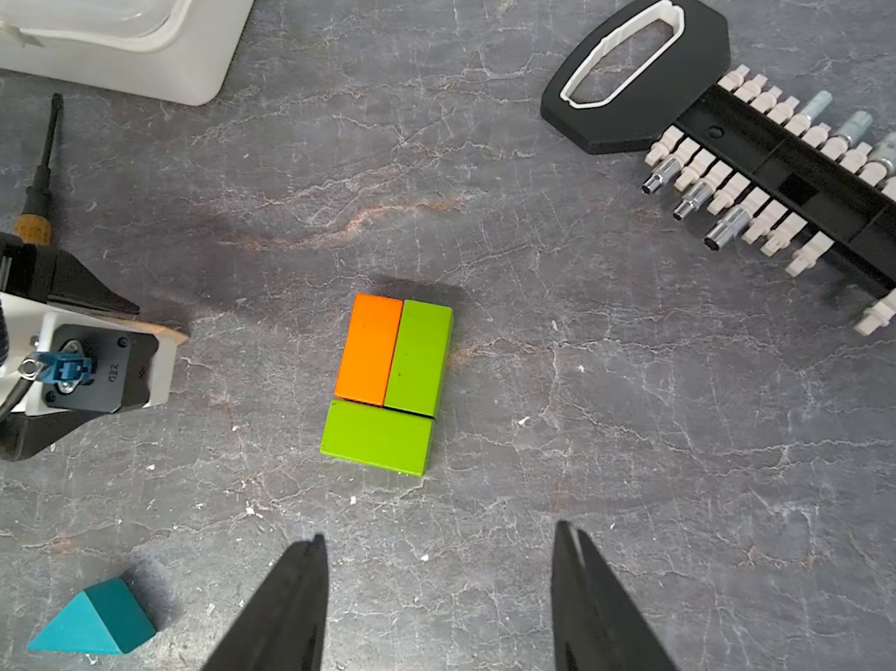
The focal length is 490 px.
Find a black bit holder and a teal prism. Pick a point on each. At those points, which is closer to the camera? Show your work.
Black bit holder: pixel (792, 187), depth ~ 30.1 cm
Teal prism: pixel (94, 620), depth ~ 26.4 cm
Compare the depths: 26.4 < 30.1
Closer to the camera: teal prism
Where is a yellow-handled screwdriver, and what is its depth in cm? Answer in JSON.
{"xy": [40, 187], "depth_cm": 35.9}
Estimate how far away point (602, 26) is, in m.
0.352
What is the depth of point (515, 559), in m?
0.283
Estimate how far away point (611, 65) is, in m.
0.351
